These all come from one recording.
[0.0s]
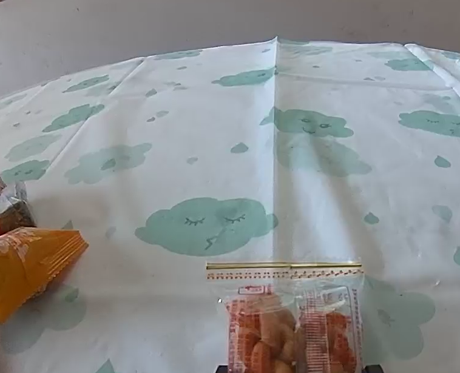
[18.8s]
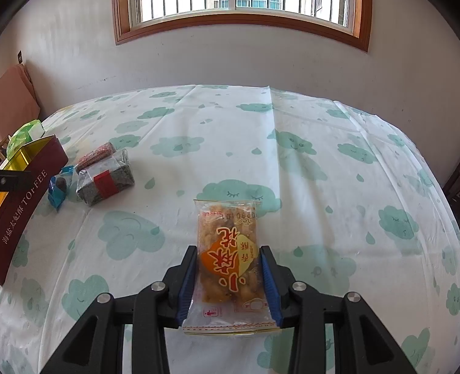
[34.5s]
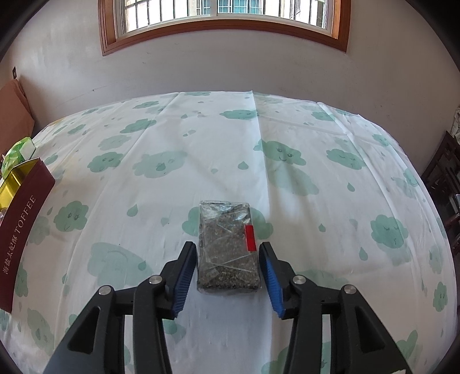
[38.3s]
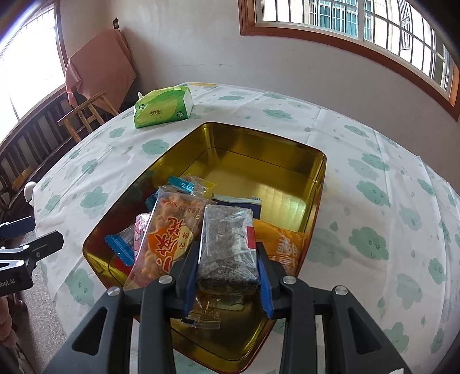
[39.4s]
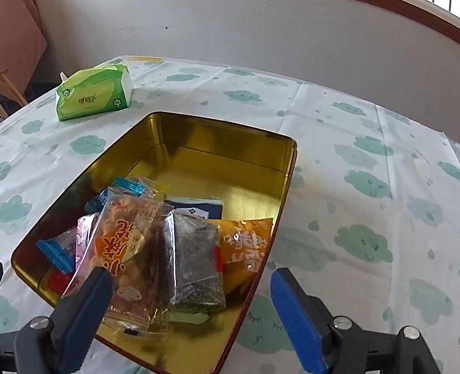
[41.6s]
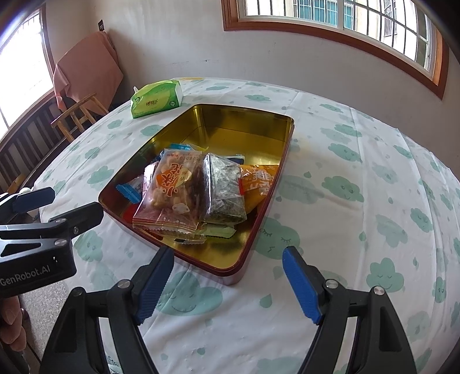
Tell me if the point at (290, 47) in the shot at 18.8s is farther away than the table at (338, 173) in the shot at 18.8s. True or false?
true

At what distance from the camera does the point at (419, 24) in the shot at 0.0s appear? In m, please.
approx. 0.948 meters

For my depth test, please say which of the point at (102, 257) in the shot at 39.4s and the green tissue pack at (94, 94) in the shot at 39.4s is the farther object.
the green tissue pack at (94, 94) in the shot at 39.4s

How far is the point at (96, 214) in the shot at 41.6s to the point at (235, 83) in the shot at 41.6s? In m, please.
approx. 0.559 meters

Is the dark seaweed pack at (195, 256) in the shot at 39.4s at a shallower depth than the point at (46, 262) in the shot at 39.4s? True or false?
true

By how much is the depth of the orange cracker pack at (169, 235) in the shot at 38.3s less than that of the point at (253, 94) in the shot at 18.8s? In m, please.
0.245 meters

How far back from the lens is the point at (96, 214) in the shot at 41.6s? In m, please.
approx. 0.108 meters

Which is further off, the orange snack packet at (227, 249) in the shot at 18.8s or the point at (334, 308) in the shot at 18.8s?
the orange snack packet at (227, 249) in the shot at 18.8s

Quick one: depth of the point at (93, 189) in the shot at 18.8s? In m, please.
approx. 0.146 meters

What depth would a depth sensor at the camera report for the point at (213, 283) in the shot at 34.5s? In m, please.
approx. 0.090 meters

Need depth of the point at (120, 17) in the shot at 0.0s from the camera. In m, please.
approx. 1.076 meters

